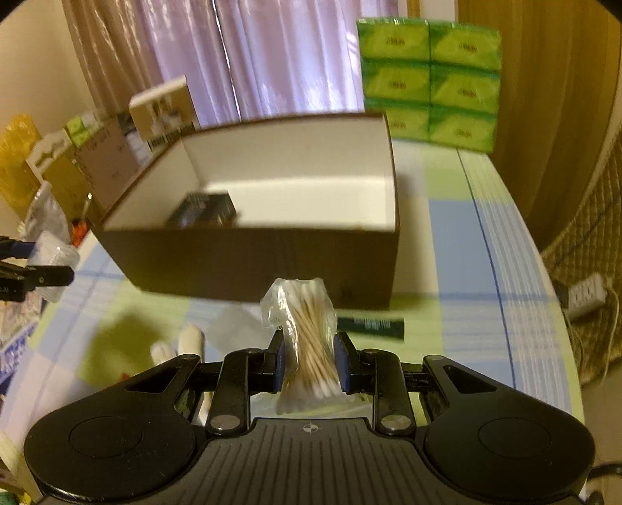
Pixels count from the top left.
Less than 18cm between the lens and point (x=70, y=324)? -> Nope.
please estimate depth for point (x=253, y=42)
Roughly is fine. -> Around 107cm.
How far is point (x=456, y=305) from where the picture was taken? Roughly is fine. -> Around 28cm.
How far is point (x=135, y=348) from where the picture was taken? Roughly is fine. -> Around 31cm.
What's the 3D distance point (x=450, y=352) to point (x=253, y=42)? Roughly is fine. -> Around 149cm.
